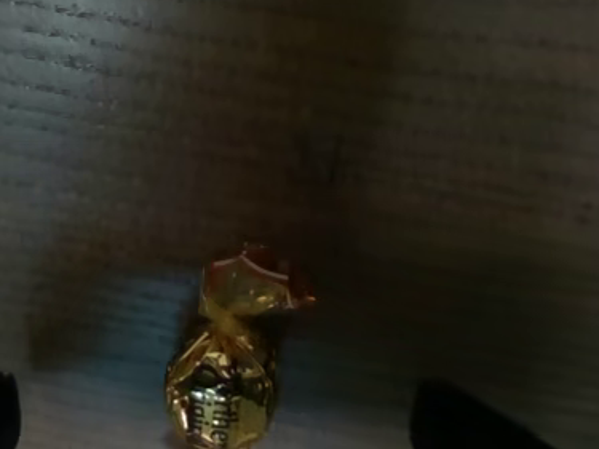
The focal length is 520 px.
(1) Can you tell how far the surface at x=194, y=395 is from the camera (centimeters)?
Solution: About 9.2 centimeters
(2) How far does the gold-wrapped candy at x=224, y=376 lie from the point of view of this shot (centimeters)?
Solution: About 9.1 centimeters
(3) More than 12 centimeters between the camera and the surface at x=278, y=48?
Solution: Nope
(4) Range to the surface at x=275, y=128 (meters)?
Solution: About 0.087 meters
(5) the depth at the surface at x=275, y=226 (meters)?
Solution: About 0.093 meters
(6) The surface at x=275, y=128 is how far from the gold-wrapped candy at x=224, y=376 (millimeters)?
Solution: About 44 millimeters
